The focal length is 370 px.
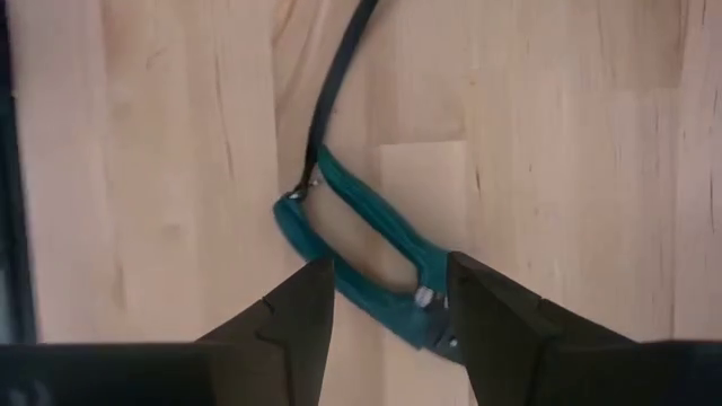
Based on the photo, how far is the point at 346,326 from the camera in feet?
0.598

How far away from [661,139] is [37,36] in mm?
311

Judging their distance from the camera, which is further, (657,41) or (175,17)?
(175,17)

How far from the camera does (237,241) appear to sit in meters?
0.186

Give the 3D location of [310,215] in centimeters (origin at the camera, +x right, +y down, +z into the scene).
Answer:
(-2.3, 0.5, 18.1)

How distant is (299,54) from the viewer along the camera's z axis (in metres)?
0.177

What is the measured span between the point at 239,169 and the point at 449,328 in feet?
0.414

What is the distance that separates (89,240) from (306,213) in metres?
0.121

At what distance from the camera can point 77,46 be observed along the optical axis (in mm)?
191

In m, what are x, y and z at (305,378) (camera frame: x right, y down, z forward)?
(-0.010, 0.034, 0.071)

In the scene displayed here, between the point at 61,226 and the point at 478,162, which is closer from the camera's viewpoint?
the point at 478,162

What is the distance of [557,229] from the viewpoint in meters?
0.168

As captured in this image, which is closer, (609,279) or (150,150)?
(609,279)

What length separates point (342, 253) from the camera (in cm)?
18.0

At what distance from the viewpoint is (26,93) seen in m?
0.196

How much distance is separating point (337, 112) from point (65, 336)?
19.4 centimetres

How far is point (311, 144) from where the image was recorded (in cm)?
17.8

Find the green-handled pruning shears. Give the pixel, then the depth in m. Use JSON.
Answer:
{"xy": [372, 220], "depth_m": 0.172}
